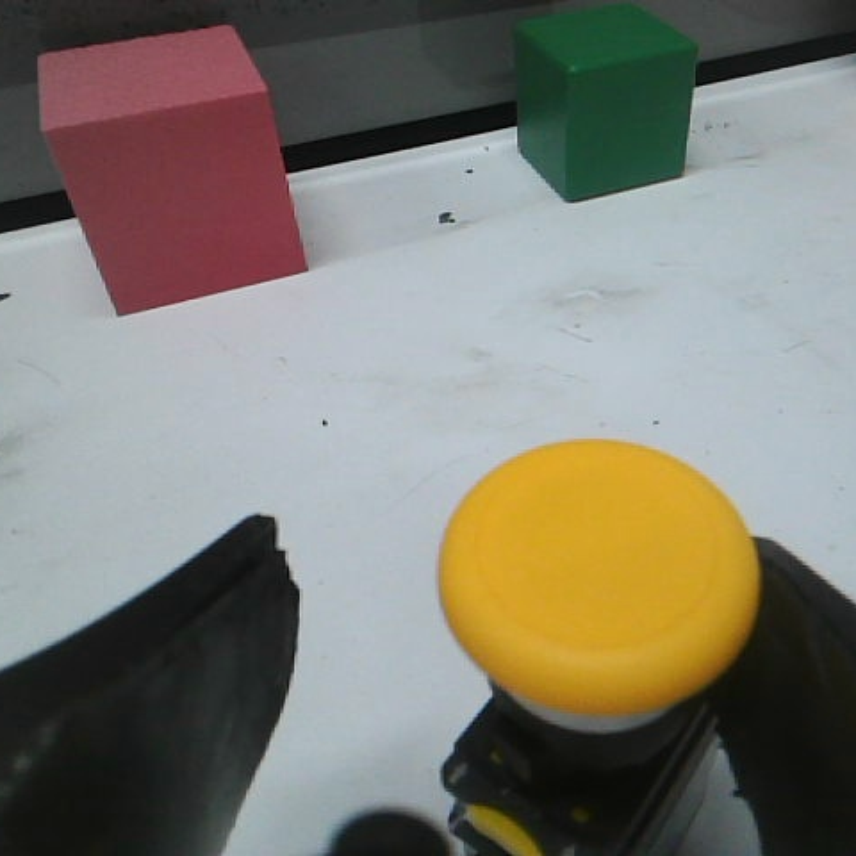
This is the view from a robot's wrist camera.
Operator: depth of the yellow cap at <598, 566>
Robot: 9.9 cm.
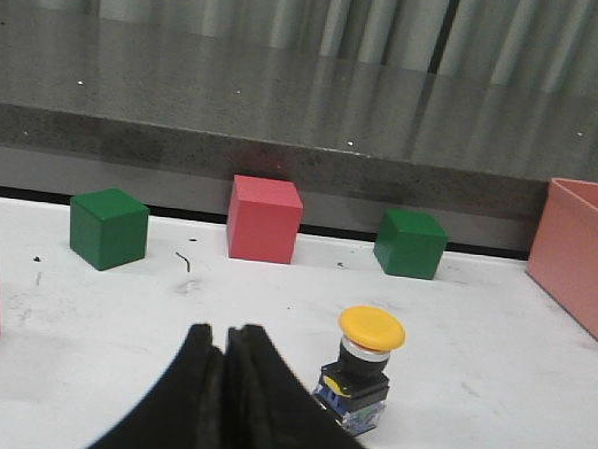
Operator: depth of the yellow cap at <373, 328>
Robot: 32.4 cm.
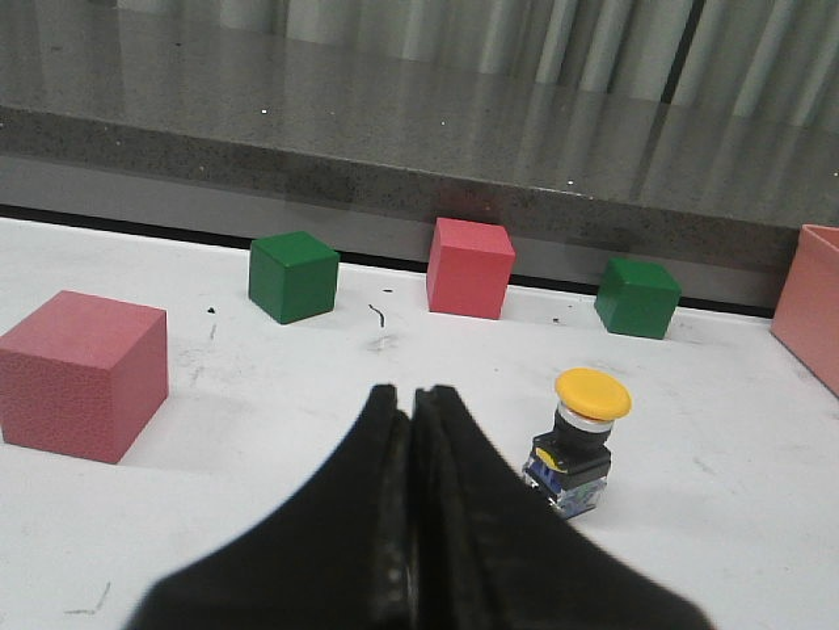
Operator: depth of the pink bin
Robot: 54.8 cm.
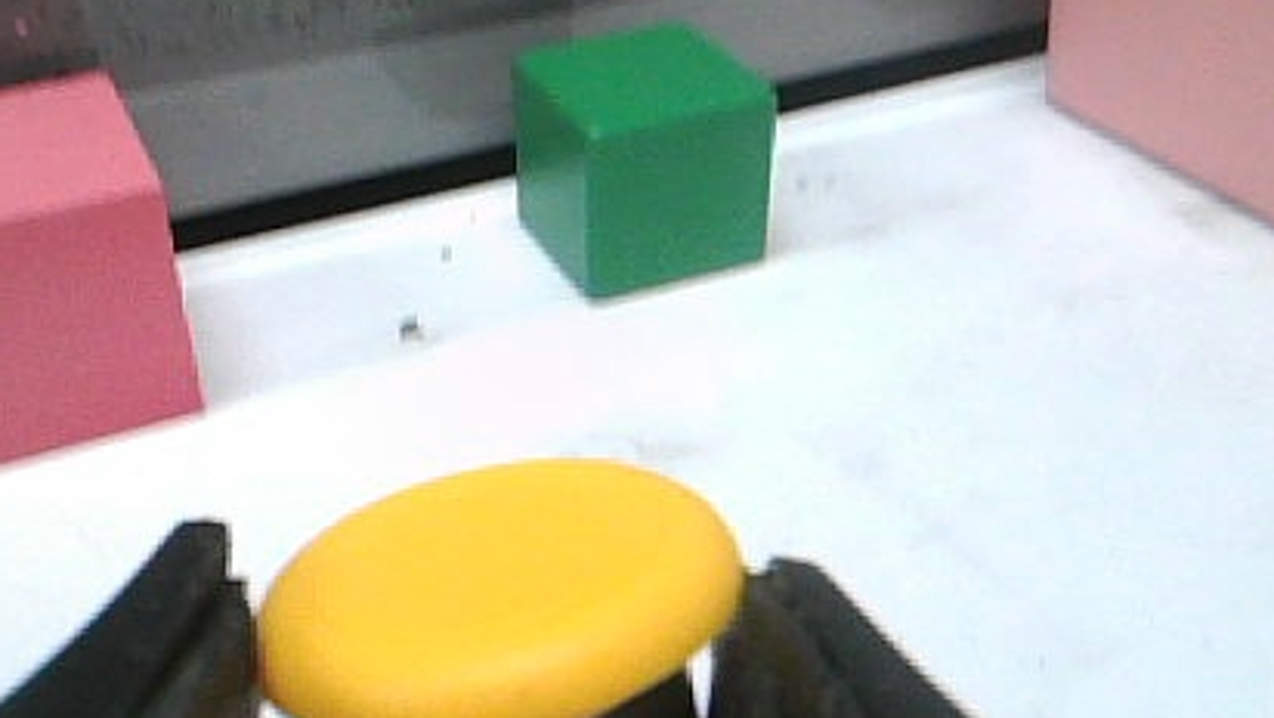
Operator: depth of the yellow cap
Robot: 10.9 cm.
